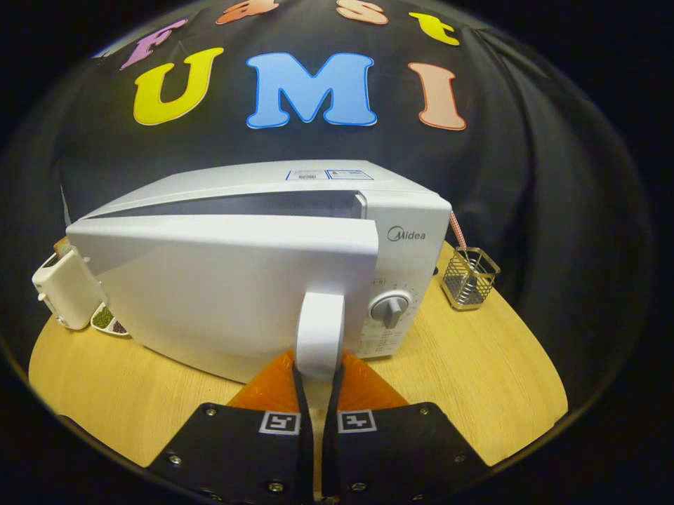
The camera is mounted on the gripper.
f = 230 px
distance camera the spot at [491, 293]
(Unit: centimeters) The picture puts the spot at [491, 293] at a depth of 42.9 cm.
From where the camera stands, is the white microwave at [256, 280] or the dial at [390, 309] closer? Depth-wise, of the white microwave at [256, 280] and the dial at [390, 309], the nearer is the white microwave.
From where this photo was taken, how far away is the door handle at [319, 333], in centimeters? Measured from the camera, the door handle at [319, 333] is 10.5 cm away.
Give the depth of the spot at [500, 360] relative to the camera. (Unit: centimeters) The spot at [500, 360] sits 27.1 cm from the camera.
Would you say the spot at [200, 304] or the spot at [183, 120] is farther from the camera? Out of the spot at [200, 304] and the spot at [183, 120], the one further from the camera is the spot at [183, 120].
I'd like the distance from the camera to the spot at [382, 197]. (Unit: centimeters) The spot at [382, 197] has a depth from the camera of 16.0 cm.
Figure out whether the spot at [207, 157] or the spot at [154, 304] is nearer the camera. Between the spot at [154, 304] and the spot at [207, 157], the one more in the foreground is the spot at [154, 304].
